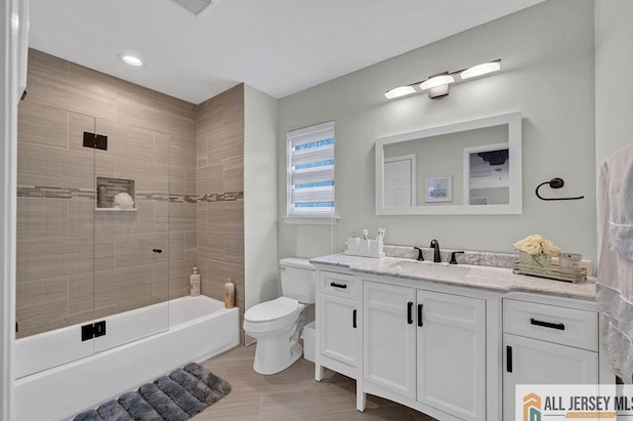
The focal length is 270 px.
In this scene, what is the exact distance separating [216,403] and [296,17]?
2.71m

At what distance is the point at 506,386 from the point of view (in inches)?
53.2

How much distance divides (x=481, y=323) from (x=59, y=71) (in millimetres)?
3545

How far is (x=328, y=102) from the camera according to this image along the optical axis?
2671 millimetres

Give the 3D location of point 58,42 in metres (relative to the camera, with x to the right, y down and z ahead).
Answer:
(-1.93, -1.26, 2.06)

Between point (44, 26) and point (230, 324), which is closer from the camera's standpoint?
point (44, 26)

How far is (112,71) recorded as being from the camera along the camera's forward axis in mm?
2492

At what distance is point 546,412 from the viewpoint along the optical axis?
1269 millimetres

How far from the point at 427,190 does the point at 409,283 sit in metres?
0.82

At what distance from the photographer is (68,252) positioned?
90.5 inches

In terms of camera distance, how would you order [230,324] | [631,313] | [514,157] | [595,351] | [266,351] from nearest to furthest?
[631,313] < [595,351] < [514,157] < [266,351] < [230,324]

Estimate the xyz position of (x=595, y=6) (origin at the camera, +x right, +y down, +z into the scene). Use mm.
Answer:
(1561, -1139, 1507)

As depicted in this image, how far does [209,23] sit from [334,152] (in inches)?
54.4

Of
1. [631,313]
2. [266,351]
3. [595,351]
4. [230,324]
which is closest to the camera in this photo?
[631,313]

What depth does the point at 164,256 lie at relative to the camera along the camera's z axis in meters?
2.87

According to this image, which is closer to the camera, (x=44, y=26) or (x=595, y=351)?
(x=595, y=351)

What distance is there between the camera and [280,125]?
10.1ft

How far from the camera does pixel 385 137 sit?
7.45 feet

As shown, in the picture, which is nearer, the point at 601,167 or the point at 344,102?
the point at 601,167

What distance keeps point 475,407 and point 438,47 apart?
7.69ft

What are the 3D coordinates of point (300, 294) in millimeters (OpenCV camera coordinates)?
(-147, 787, 2545)

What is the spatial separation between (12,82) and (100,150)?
2708 millimetres

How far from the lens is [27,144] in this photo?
2.09 metres
